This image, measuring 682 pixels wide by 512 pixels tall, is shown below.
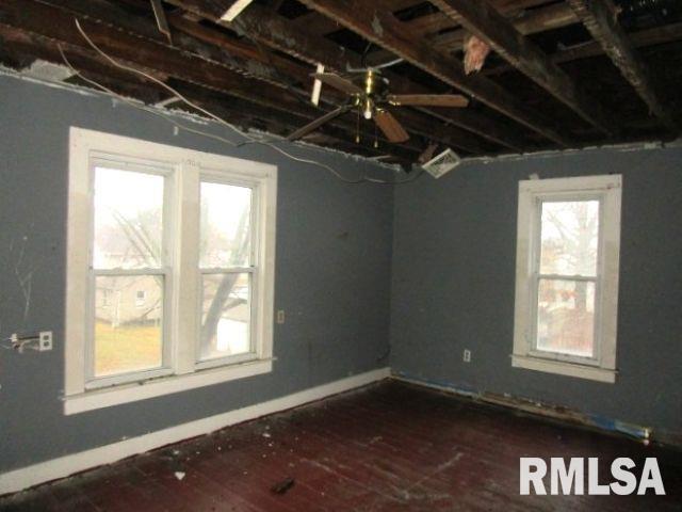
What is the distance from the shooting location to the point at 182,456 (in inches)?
124

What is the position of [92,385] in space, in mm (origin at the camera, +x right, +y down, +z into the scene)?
(-1596, 830, 2930)

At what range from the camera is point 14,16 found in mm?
1912

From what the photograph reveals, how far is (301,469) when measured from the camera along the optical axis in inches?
120

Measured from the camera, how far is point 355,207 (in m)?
4.72

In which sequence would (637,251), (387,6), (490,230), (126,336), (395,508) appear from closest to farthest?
(387,6), (395,508), (126,336), (637,251), (490,230)

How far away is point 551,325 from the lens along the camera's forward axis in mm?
4242

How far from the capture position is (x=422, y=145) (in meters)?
4.26

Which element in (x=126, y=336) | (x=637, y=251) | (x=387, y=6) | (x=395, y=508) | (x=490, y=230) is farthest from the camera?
(x=490, y=230)

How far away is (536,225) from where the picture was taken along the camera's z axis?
14.1 ft

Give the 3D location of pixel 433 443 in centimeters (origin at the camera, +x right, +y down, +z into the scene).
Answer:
(72, 145, 355)

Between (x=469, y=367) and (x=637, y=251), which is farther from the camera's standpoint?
(x=469, y=367)

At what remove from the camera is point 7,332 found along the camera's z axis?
101 inches

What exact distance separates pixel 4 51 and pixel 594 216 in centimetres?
432

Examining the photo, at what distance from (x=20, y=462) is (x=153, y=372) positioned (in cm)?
88

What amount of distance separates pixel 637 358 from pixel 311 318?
9.14ft

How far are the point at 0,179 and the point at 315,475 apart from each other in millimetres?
2572

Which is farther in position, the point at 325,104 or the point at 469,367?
the point at 469,367

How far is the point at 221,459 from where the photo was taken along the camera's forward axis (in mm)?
3152

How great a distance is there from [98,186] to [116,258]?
49 cm

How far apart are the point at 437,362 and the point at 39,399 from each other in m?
3.56

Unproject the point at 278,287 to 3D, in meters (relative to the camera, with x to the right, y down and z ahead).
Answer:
(-0.55, 0.28, 4.00)

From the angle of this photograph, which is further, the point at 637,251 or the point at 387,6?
the point at 637,251
